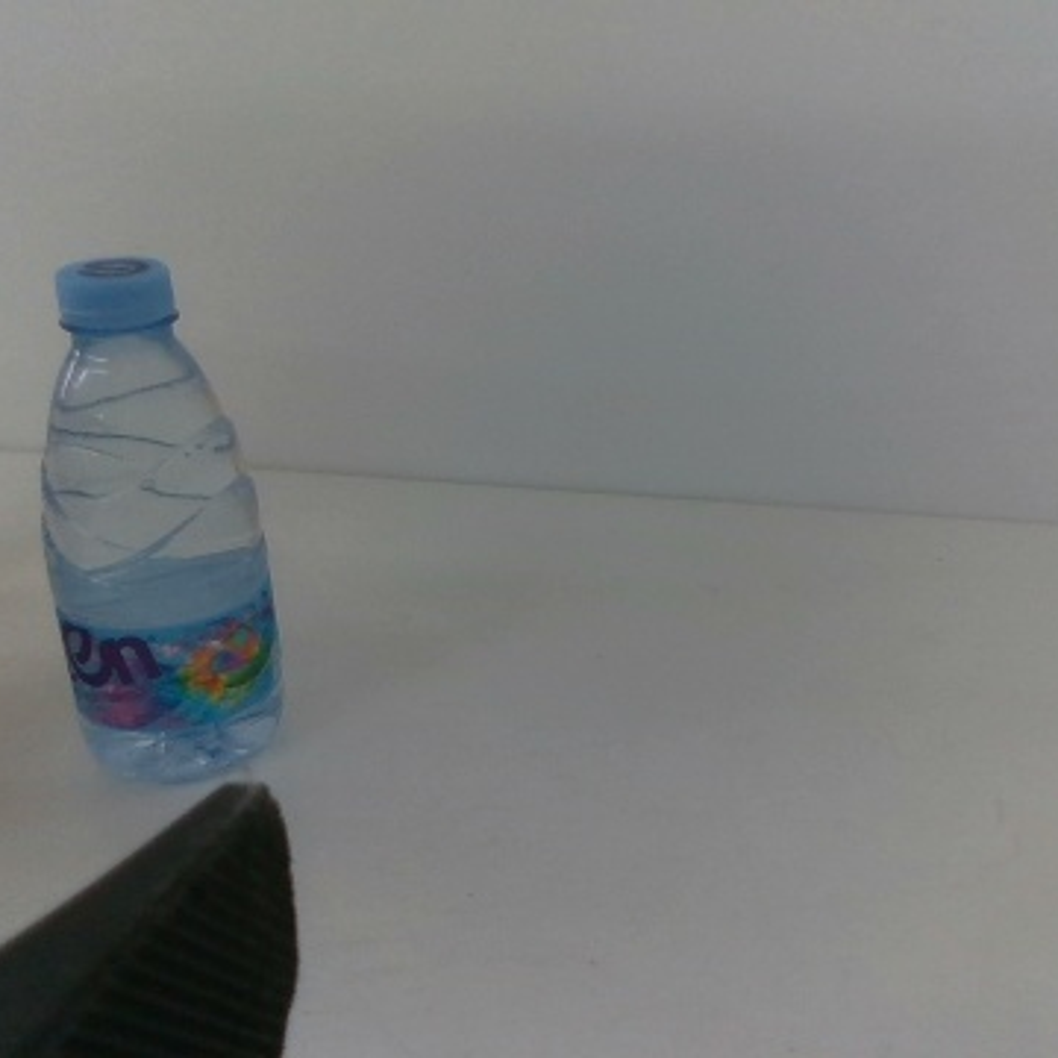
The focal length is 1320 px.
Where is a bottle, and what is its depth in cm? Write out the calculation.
Pixel: (154, 548)
Endpoints: (97, 259), (200, 774)
Size in the image = √((200 − 97)² + (774 − 259)²) = 525 px
Real size ≈ 16.7 cm
Distance from the camera = focal length × real size / size in the image = 1320 × 16.7 / 525 = 42.0 cm
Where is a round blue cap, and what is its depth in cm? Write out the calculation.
Pixel: (110, 289)
Endpoints: (57, 295), (171, 295)
Size in the image = 171 − 57 = 114 px
Real size ≈ 3.1 cm
Distance from the camera = focal length × real size / size in the image = 1320 × 3.1 / 114 = 35.9 cm
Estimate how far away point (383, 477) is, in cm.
68.1
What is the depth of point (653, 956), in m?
0.372
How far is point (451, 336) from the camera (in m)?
0.641
